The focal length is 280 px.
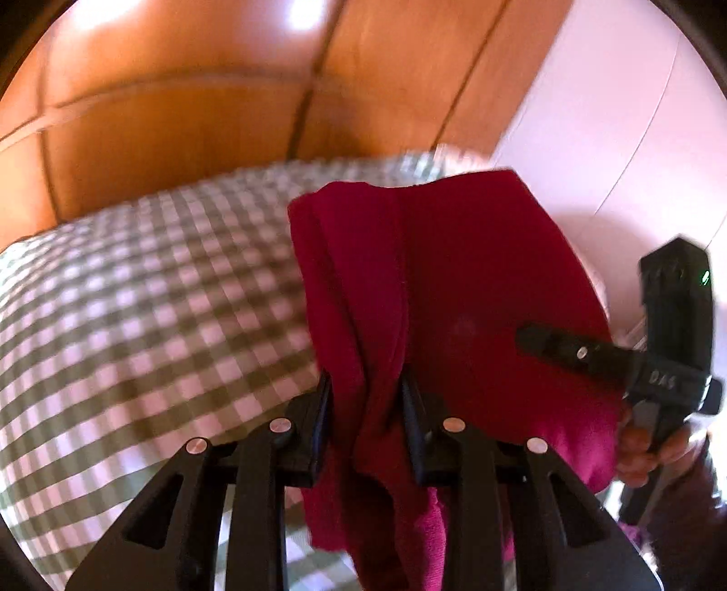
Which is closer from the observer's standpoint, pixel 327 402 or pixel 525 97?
pixel 327 402

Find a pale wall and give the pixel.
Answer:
[614, 114]

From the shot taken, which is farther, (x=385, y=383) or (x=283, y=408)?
(x=283, y=408)

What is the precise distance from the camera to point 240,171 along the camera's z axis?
35.6 cm

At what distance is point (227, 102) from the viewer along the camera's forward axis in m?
0.262

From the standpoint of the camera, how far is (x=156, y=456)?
0.113m

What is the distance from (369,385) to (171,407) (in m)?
0.127

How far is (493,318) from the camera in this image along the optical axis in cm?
15.1

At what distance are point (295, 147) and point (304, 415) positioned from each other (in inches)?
17.37

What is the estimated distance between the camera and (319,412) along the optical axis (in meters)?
0.087

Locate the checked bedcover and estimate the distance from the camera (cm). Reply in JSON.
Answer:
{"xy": [150, 291], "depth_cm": 17.5}

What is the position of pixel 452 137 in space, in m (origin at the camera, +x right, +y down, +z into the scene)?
(0.246, -0.461, 0.628)

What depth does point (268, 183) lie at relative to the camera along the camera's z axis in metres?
0.310

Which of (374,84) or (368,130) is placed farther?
(368,130)

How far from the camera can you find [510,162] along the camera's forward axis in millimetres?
777

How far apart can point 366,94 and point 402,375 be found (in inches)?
19.02

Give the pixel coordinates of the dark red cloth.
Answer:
[436, 291]

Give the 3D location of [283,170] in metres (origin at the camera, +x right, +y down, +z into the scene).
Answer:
(-0.111, -0.194, 0.352)

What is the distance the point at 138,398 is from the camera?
0.128 metres

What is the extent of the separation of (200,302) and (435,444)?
190 millimetres
